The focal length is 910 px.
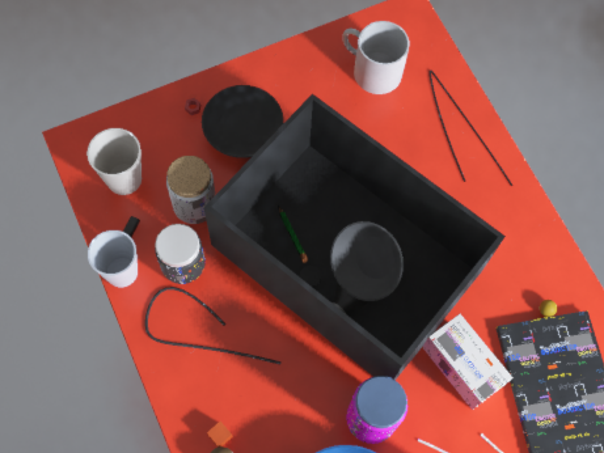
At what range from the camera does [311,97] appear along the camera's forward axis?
145.2 centimetres

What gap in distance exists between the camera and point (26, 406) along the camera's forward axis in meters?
2.324

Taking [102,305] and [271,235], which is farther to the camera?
[102,305]

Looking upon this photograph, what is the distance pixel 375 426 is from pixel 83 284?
1354 mm

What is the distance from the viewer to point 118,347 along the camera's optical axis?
93.88 inches

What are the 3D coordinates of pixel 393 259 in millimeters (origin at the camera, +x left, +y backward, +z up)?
(-144, -1427, -53)

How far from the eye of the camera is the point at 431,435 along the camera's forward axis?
1433mm

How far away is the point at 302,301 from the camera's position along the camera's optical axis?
4.624 feet

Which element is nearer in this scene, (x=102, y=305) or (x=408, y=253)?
(x=408, y=253)

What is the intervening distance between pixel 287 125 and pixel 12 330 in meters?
1.289

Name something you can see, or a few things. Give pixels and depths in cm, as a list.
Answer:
- jar [180,254]: 142.5 cm
- bowl [241,119]: 162.1 cm

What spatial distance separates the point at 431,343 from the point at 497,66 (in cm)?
150.6

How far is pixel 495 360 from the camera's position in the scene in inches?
55.43

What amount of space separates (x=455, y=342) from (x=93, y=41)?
1728 mm

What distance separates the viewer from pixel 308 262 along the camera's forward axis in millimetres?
1528

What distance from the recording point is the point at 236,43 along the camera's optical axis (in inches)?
107.34

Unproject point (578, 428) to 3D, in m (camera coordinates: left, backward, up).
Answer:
(-0.434, -1.427, -0.318)
